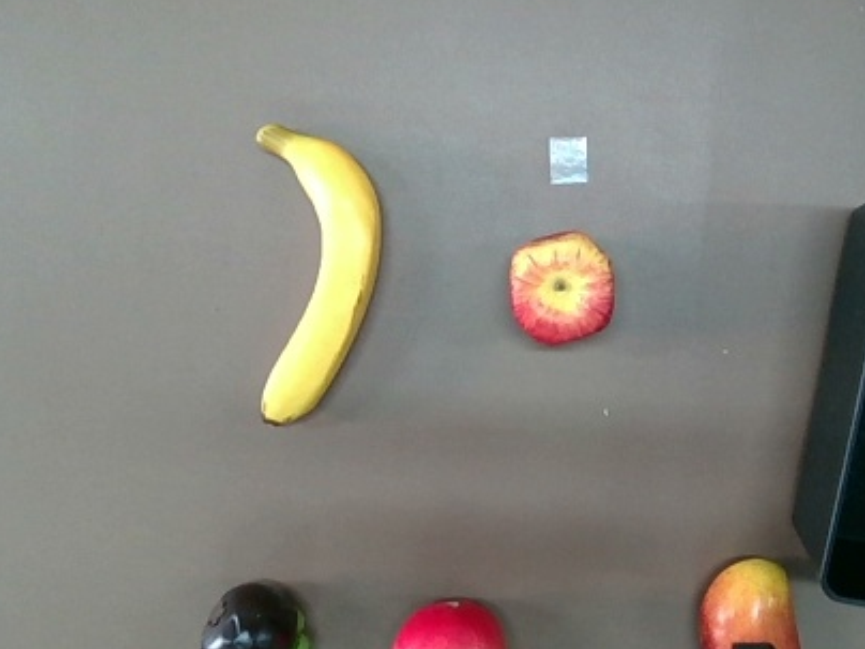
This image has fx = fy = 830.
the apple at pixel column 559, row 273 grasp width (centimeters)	6
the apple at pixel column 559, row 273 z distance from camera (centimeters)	49
